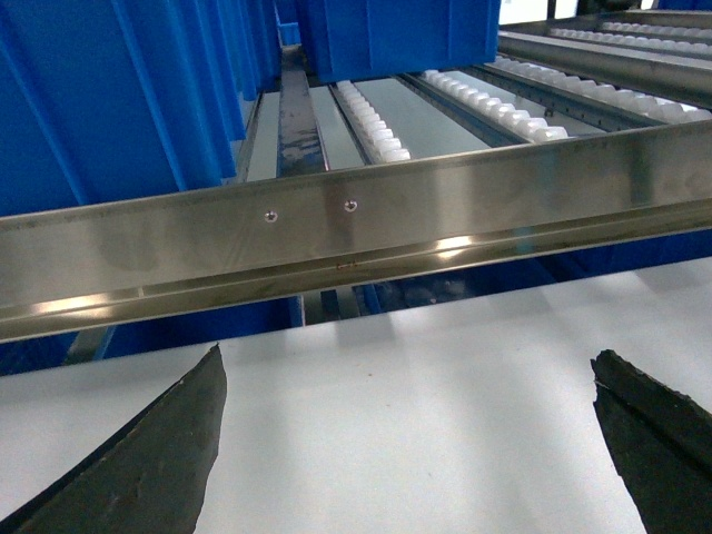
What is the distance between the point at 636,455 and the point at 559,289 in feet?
1.283

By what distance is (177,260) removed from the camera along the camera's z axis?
316 mm

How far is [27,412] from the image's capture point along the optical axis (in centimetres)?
38.3

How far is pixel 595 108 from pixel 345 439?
499mm

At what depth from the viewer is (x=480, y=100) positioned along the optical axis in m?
0.564

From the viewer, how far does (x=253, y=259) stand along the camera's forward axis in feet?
1.061

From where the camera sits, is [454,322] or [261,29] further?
[261,29]

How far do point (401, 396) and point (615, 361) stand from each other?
0.287 meters

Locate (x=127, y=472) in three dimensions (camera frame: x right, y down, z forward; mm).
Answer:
(-36, 30, 68)

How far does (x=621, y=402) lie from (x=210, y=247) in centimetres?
27.9

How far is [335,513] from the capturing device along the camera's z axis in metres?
0.301

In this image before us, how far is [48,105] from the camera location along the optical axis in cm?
26.2

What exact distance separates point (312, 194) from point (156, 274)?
127 millimetres

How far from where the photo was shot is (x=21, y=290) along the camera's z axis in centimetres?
31.2

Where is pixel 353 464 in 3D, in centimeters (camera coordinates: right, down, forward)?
(-0.9, 13.9, 32.6)

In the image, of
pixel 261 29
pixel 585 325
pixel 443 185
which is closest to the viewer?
pixel 443 185

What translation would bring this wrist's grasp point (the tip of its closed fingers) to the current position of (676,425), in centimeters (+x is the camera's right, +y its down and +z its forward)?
(4.5, 0.3, -2.4)

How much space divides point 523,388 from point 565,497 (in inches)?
3.49

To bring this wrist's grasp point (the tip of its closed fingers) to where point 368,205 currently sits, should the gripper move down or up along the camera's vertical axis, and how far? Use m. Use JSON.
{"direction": "up", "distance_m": 0.072}

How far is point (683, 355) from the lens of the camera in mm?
383

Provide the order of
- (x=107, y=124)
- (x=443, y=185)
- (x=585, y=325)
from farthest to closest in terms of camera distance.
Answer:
(x=585, y=325) > (x=443, y=185) > (x=107, y=124)

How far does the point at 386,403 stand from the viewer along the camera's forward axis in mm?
363

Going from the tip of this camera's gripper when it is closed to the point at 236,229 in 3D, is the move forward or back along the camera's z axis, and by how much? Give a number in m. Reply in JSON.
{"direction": "forward", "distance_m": 0.209}

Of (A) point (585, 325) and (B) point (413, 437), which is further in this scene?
(A) point (585, 325)

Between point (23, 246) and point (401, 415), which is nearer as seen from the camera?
point (23, 246)

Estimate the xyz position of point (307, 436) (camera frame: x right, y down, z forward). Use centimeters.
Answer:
(-4.4, 12.5, 34.6)

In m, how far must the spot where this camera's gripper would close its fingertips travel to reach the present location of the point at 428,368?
0.296
